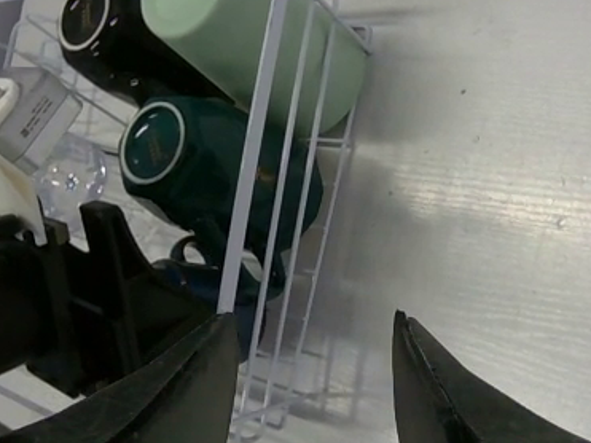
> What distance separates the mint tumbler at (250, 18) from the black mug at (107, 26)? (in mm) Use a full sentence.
The mint tumbler at (250, 18) and the black mug at (107, 26) are 109 mm apart.
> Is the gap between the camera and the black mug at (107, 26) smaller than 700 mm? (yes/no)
yes
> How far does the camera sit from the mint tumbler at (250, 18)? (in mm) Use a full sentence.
From where the picture was taken, the mint tumbler at (250, 18) is about 331 mm away.
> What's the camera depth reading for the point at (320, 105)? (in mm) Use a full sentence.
The camera's distance to the point at (320, 105) comes out to 380 mm.
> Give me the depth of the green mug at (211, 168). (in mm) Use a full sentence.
The distance from the camera to the green mug at (211, 168) is 340 mm.
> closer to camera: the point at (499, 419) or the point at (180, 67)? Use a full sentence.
Of the two, the point at (499, 419) and the point at (180, 67), the one nearest the camera is the point at (499, 419).
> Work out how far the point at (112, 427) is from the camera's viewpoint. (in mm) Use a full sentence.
From the look of it, the point at (112, 427) is 82 mm from the camera.
